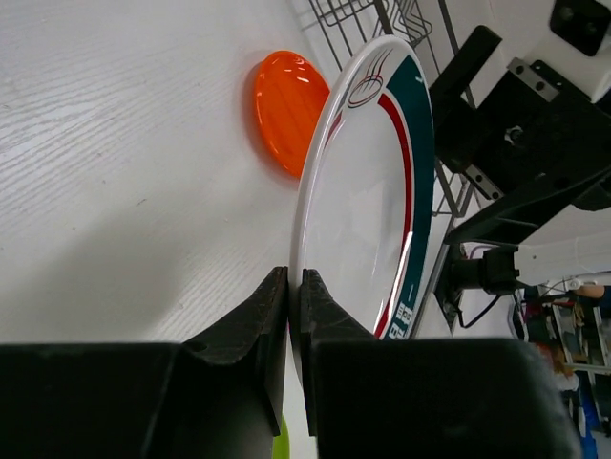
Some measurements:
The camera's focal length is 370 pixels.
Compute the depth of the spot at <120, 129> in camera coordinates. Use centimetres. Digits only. 28.1
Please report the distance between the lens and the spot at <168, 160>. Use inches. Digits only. 12.2
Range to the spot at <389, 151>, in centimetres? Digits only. 23.9
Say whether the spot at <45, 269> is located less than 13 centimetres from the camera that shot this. no
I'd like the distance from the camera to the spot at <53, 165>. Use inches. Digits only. 9.6
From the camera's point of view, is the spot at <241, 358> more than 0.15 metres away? no
